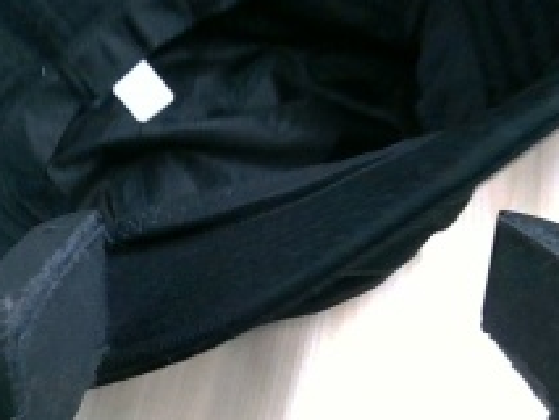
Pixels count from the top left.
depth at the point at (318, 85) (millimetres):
278
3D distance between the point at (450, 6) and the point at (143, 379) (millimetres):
176
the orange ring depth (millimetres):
Can't see any orange ring
